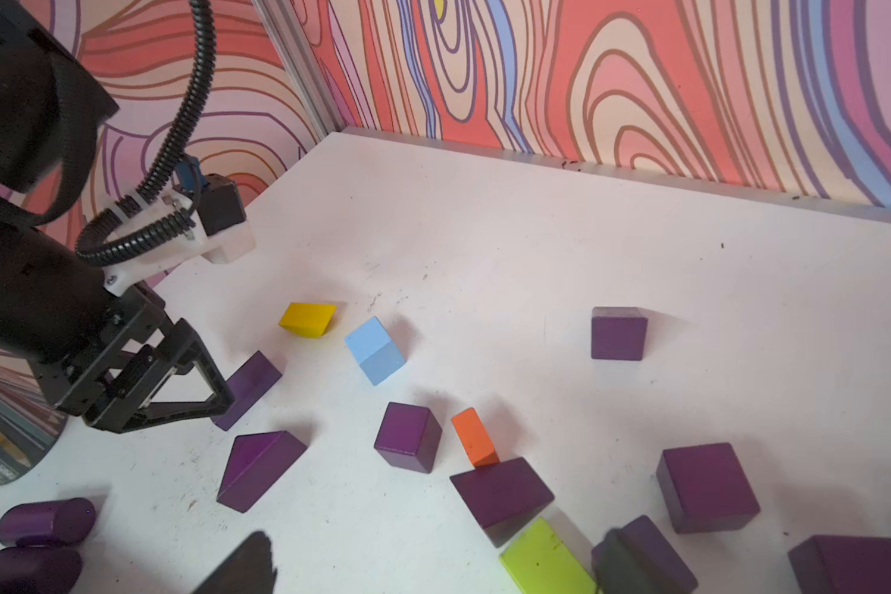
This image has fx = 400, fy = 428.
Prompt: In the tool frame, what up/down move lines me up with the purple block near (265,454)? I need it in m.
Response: Down by 0.106 metres

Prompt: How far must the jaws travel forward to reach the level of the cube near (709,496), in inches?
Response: Around 2.7 inches

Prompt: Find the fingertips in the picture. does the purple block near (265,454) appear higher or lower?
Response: Higher

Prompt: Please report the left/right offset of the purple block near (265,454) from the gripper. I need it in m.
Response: Left by 0.117 metres

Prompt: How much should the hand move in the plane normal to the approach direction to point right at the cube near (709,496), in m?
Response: Right by 0.123 metres, down by 0.056 metres

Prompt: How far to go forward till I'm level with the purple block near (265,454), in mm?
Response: Around 144 millimetres

